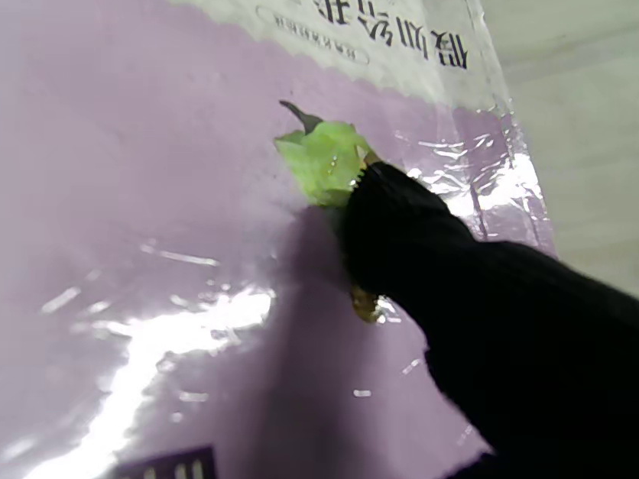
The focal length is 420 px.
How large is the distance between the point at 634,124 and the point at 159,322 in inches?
26.60

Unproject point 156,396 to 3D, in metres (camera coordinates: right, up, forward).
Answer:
(-0.030, -0.029, 0.077)

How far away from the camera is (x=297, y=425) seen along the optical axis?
91mm

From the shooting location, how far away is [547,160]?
578 mm

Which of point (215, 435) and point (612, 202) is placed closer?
point (215, 435)

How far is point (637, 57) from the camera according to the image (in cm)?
60.6

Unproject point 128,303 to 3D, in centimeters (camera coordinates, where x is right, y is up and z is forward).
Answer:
(-3.6, -1.2, 7.9)

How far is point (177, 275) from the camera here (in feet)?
0.283

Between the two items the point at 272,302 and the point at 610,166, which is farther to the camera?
the point at 610,166

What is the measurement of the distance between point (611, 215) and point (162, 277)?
0.586 meters

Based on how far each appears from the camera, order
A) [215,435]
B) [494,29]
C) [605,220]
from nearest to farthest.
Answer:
[215,435] < [605,220] < [494,29]

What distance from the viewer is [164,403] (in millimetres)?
77

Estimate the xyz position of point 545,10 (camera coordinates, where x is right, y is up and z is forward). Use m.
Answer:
(0.392, 0.397, 0.723)

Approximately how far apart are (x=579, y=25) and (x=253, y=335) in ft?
2.688

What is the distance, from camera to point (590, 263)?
1.649 feet

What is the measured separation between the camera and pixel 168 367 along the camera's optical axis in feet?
0.262

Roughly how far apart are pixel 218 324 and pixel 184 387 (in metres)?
0.014

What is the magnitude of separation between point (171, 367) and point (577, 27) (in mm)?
834

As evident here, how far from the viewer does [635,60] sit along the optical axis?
0.604m

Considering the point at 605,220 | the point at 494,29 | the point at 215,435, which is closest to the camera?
the point at 215,435

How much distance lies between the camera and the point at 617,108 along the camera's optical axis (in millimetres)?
574
